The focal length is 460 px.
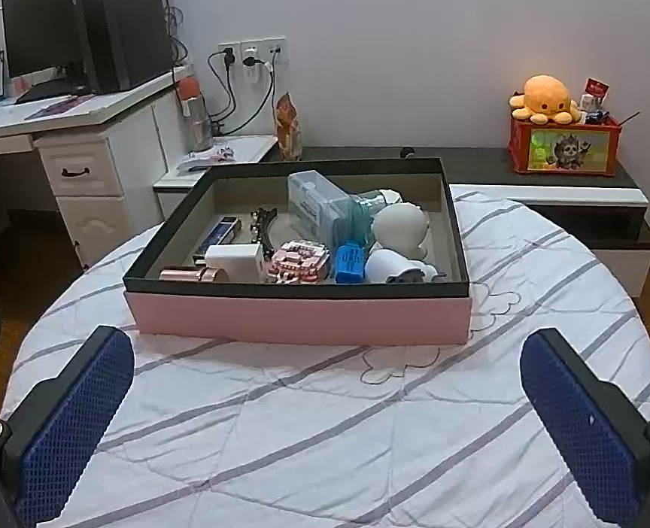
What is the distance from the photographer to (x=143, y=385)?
340 mm

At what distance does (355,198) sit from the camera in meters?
0.448

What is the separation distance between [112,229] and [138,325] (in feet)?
3.487

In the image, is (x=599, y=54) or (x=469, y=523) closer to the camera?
(x=469, y=523)

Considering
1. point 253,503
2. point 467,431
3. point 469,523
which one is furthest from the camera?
point 467,431

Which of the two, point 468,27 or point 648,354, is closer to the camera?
point 648,354

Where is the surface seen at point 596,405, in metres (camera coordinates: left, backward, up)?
(-0.054, -0.079, -0.030)

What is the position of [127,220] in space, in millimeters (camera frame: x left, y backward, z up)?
(585, -1288, 118)

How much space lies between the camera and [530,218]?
48.1cm

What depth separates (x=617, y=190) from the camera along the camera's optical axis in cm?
112.2

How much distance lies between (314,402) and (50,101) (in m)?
1.555

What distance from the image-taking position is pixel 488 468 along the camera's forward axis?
0.838 ft

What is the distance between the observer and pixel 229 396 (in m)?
0.331

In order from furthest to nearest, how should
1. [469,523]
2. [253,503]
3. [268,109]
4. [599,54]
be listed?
[268,109] > [599,54] > [253,503] > [469,523]

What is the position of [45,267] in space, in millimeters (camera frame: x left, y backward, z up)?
(1263, -1840, -53)

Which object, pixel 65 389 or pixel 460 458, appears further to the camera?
pixel 460 458

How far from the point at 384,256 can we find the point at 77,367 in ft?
0.986

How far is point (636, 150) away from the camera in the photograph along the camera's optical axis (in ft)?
4.349

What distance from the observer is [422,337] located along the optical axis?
1.151 ft

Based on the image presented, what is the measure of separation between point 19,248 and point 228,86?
55.72 inches

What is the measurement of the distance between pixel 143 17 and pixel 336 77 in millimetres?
675

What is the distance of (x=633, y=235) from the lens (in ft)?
3.682

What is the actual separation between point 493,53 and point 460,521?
1.397m
